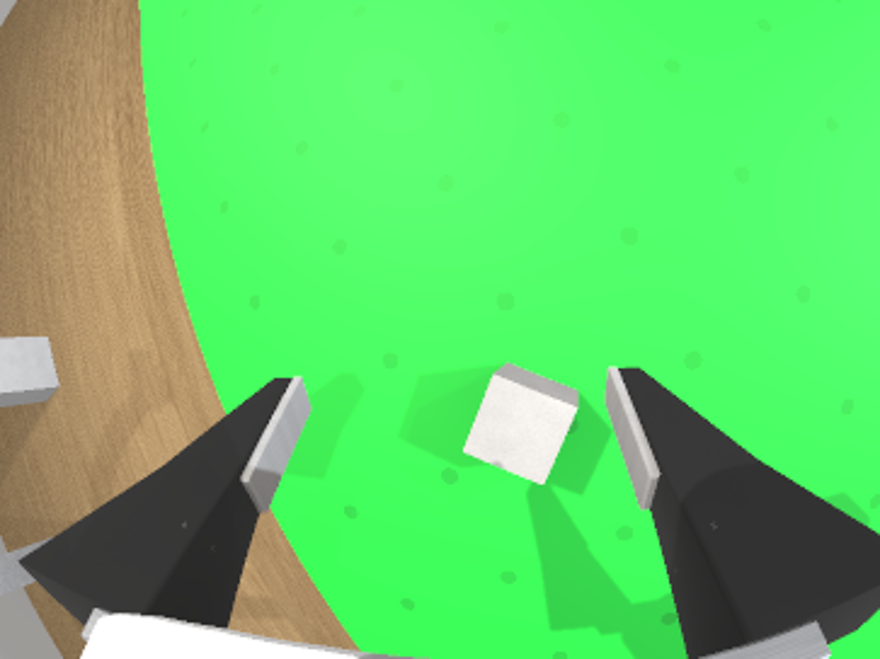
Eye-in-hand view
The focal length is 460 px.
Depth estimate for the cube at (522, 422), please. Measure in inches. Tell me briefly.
It's roughly 6.2 inches from the lens.
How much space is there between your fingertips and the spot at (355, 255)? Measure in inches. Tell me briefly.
I estimate 5.0 inches.
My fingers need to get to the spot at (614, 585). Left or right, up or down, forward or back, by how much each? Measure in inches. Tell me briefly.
2.5 inches to the right, 5.5 inches down and 0.9 inches forward, gripper frame.
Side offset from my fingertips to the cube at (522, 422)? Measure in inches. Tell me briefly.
For the cube at (522, 422): 0.8 inches to the right.
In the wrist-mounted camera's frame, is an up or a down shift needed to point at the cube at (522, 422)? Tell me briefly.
Go down to aim at the cube at (522, 422).
